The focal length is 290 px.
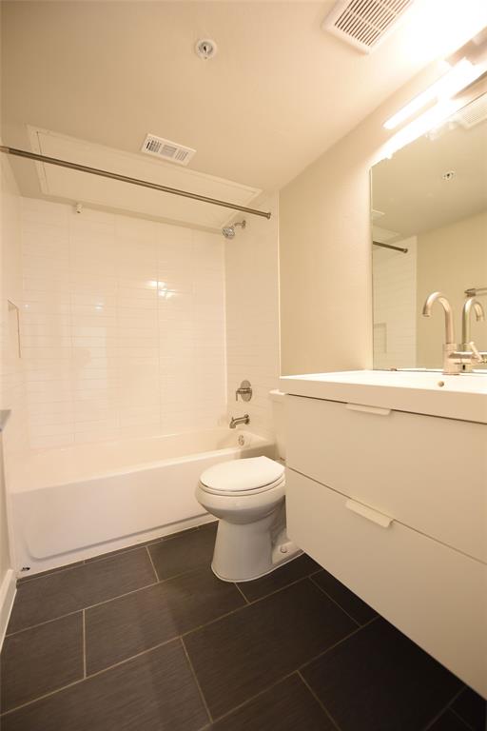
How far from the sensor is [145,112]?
133 cm

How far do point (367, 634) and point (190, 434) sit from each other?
1.75 meters

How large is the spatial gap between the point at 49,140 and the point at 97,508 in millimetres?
1905

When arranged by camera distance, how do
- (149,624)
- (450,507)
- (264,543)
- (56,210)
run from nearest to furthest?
(450,507)
(149,624)
(264,543)
(56,210)

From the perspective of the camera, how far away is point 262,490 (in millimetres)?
1280

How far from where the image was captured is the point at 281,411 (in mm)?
1784

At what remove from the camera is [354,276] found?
1.49 meters

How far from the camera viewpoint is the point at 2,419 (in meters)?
1.21

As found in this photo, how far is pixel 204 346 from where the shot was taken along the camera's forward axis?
8.86 feet

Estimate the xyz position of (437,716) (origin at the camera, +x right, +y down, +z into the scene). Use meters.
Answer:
(0.54, 0.97, 0.81)

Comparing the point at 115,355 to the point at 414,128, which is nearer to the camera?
the point at 414,128

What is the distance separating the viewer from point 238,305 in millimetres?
2545

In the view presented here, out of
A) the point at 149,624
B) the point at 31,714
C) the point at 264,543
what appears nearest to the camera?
the point at 31,714

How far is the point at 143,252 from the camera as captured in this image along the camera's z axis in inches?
95.3

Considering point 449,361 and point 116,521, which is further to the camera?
point 116,521

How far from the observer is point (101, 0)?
3.00 ft

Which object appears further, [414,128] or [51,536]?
[51,536]

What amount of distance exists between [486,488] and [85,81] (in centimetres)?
187

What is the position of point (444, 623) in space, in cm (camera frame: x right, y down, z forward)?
(43, 55, 62)

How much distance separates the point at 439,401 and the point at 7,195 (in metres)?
2.25

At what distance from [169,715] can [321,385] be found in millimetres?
1040

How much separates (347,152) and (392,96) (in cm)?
27

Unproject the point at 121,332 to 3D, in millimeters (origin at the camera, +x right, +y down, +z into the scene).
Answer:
(-992, -266, 2354)
